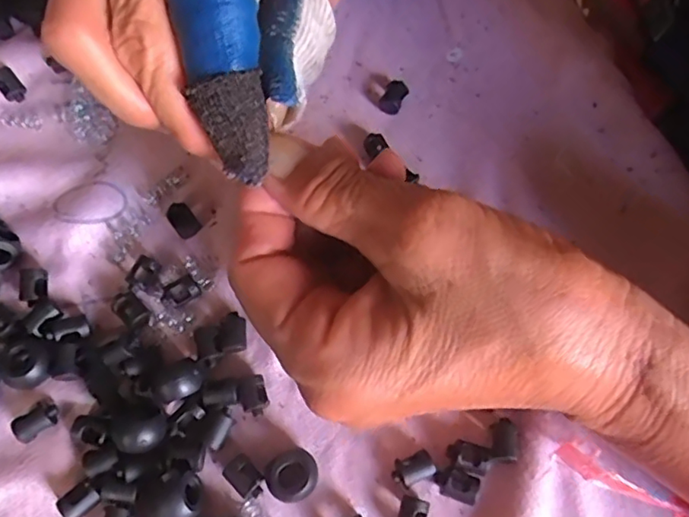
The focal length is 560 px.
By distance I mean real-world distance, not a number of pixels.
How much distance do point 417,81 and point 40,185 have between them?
17.3cm

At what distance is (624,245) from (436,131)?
0.307 ft

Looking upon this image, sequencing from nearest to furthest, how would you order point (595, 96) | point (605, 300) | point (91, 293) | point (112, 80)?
1. point (605, 300)
2. point (112, 80)
3. point (91, 293)
4. point (595, 96)

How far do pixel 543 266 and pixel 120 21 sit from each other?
0.435 feet

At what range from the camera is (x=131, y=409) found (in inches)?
8.05

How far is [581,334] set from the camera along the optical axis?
0.460 ft

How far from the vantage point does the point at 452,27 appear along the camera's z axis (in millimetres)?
275

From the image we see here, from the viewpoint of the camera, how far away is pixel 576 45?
0.264m

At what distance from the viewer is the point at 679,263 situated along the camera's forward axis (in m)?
0.228

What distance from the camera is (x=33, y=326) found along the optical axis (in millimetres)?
212

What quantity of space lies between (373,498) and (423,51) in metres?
0.200

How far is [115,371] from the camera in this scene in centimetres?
21.1

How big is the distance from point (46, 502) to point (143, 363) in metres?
0.056

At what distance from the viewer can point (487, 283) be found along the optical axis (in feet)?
0.464

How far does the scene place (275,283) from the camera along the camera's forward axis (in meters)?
0.164

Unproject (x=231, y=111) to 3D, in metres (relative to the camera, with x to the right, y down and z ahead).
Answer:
(-0.031, -0.041, 0.157)

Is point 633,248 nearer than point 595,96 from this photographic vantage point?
Yes

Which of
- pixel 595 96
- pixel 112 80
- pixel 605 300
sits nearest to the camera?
pixel 605 300

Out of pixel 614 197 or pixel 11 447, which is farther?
pixel 614 197

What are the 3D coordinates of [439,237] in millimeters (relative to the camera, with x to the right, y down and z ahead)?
(24, -5, 143)

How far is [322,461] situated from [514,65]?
0.196m

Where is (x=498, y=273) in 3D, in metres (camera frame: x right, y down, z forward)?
(0.038, 0.004, 0.141)

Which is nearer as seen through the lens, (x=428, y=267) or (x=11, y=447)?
(x=428, y=267)
